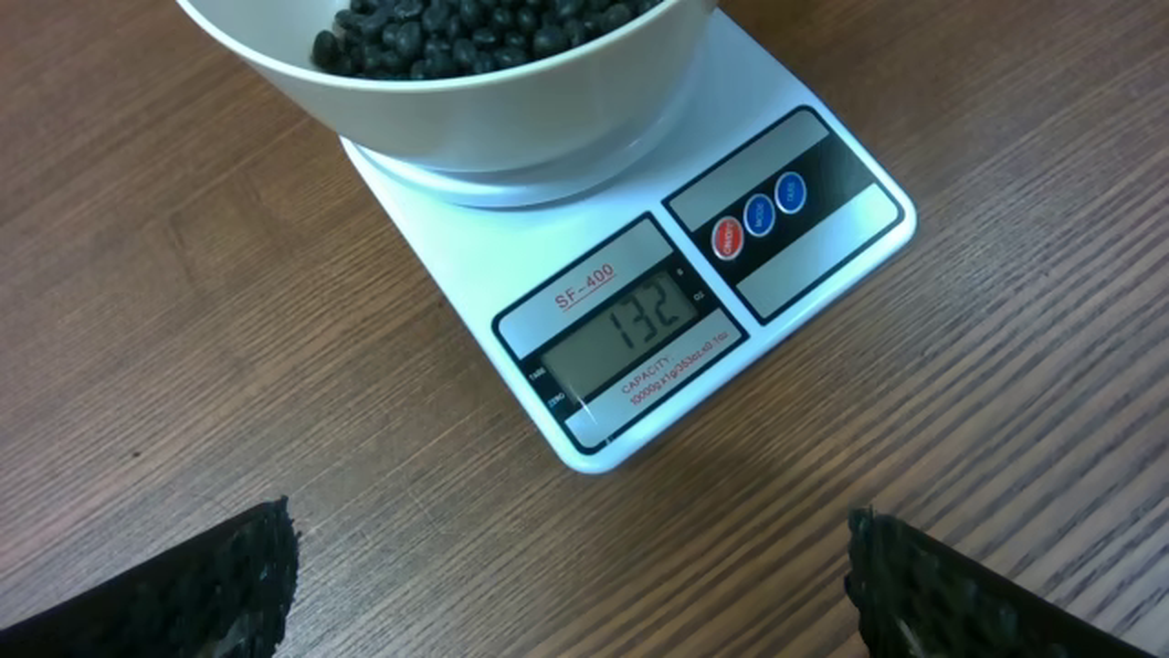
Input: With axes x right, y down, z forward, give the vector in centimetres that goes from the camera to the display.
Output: [2.1, -0.6, 19.8]
